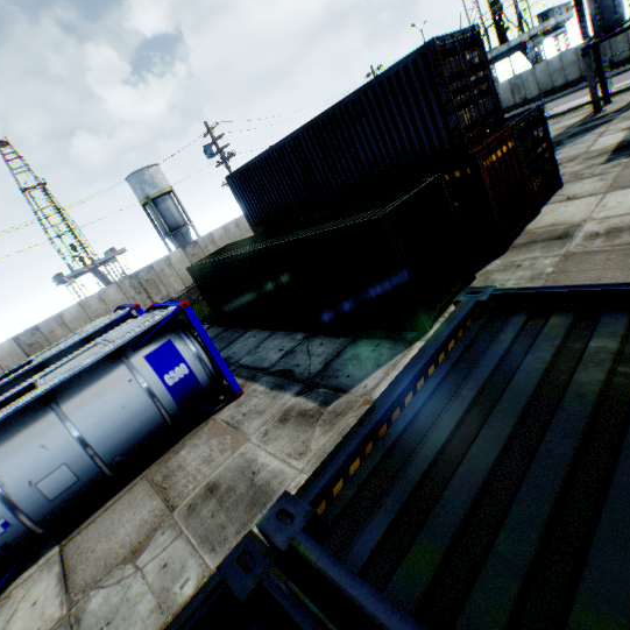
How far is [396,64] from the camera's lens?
999 cm

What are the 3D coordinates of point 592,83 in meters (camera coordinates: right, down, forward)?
(15.52, -13.04, 20.74)

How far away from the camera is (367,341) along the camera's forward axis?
987 cm

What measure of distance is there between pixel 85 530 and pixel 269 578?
8.53 m

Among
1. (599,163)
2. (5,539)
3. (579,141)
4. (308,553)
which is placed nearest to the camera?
(308,553)

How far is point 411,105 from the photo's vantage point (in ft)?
34.1

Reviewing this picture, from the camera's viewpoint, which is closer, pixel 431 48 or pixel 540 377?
pixel 540 377

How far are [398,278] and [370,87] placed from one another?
640cm

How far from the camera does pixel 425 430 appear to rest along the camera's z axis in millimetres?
2367

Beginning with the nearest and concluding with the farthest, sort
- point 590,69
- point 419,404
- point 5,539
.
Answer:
point 419,404, point 5,539, point 590,69

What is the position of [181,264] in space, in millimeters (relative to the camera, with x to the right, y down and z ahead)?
(-9489, -3576, 25858)

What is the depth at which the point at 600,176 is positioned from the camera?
1281 cm

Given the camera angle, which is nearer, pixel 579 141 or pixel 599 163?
pixel 599 163

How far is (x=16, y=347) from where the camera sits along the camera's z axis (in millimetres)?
20313

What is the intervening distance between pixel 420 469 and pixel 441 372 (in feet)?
2.77

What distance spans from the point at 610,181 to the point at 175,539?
15.5 metres

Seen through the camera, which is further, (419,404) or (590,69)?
(590,69)

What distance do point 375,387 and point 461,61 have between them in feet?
29.8

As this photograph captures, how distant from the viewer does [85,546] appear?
7.61 m

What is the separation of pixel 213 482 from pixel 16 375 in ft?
27.1

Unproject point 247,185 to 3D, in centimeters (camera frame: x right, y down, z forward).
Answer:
(-331, -633, 1774)

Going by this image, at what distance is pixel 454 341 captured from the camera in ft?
9.75

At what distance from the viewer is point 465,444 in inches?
84.7
